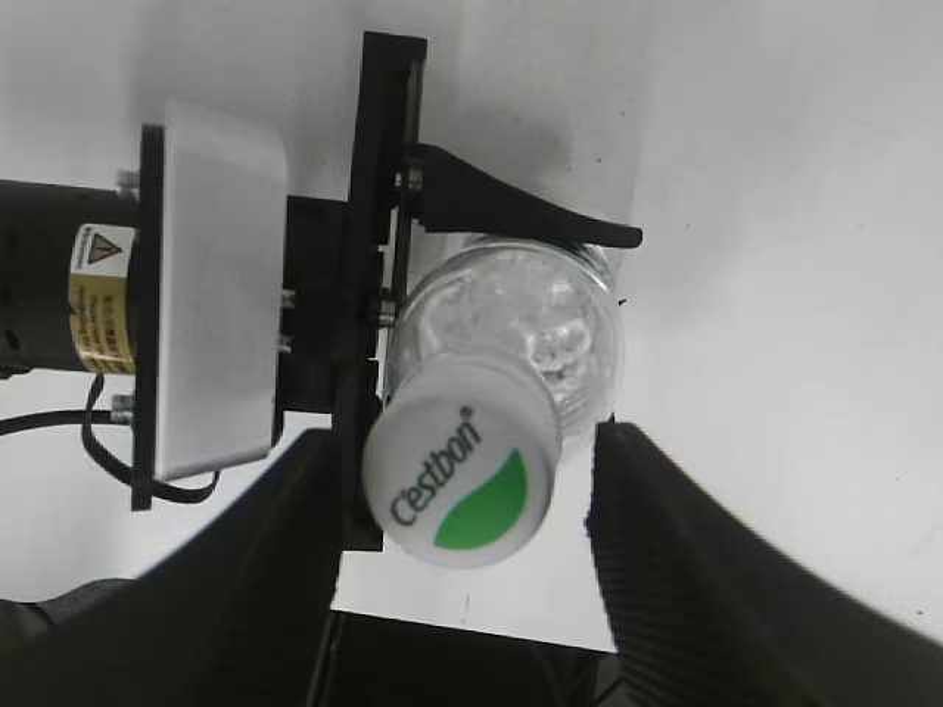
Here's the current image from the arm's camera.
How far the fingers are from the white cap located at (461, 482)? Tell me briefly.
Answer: The white cap located at (461, 482) is located 0.2 in from the end effector's fingertips.
